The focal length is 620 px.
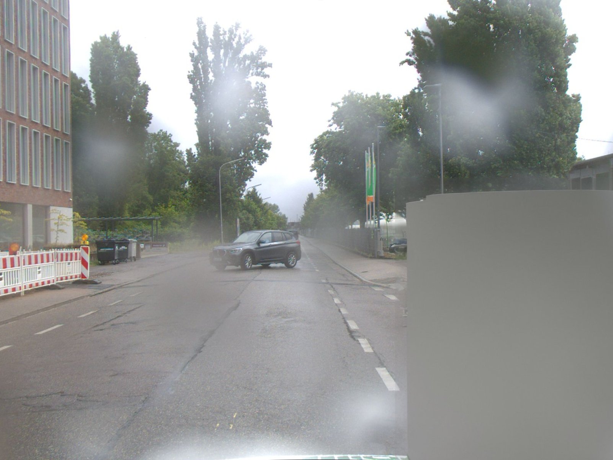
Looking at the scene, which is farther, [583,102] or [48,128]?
[48,128]

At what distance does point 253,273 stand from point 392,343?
40.3ft

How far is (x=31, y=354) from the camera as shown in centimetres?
767

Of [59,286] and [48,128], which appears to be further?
[48,128]

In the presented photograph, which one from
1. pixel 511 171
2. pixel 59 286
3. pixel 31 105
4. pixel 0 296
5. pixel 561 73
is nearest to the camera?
pixel 0 296

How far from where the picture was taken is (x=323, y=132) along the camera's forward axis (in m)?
50.9

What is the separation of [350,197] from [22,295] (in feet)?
113

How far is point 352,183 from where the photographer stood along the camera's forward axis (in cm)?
4845

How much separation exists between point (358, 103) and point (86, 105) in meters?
42.6

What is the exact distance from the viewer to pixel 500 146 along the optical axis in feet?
73.5

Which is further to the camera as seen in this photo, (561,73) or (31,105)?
(31,105)

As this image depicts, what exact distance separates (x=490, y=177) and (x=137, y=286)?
44.0 feet

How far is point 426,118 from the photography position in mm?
34832

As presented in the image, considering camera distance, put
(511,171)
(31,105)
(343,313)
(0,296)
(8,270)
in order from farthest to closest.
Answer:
(31,105)
(511,171)
(8,270)
(0,296)
(343,313)

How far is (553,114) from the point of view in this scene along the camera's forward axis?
72.7 feet

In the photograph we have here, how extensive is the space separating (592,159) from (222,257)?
38.2 meters

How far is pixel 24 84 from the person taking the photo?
108 feet

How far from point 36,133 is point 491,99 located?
978 inches

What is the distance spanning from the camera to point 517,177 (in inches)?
883

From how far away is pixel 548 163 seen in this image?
22167 mm

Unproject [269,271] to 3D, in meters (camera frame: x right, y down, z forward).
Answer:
(-1.25, 1.37, 21.27)

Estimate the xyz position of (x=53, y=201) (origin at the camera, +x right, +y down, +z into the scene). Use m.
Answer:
(-14.73, -1.60, 36.35)

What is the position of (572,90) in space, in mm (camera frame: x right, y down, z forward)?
(10854, -5431, 25028)
